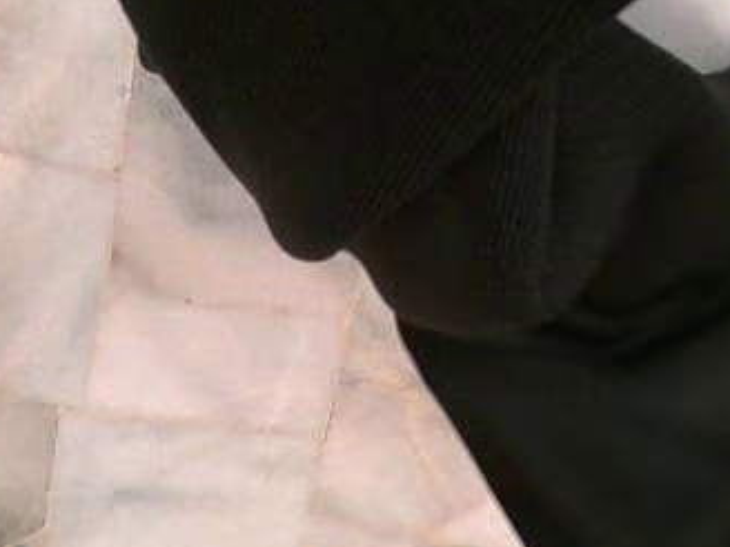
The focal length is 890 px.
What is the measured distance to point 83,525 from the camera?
996 mm

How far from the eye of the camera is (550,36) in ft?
0.260

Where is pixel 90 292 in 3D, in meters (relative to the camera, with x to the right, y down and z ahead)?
(-0.275, 0.019, 0.879)

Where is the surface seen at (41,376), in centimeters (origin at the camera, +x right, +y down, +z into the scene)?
(-33.9, 10.8, 91.9)

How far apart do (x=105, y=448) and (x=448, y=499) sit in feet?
1.230

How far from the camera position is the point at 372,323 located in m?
0.895

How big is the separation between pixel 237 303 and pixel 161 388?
5.08 inches

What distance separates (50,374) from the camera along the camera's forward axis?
0.918 m

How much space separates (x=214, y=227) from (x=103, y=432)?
270 millimetres

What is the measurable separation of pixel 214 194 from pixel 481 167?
2.500 ft

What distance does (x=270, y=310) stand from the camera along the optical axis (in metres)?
0.888

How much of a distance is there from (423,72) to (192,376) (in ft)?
2.834

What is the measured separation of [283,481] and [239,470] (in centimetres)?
5.0

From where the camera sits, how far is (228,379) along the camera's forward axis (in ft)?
3.019

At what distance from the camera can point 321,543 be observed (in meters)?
1.005

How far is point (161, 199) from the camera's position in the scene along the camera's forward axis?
839 millimetres

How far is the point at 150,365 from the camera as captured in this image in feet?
2.998

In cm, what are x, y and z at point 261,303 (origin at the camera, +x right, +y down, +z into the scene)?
(-10.4, 3.0, 88.6)
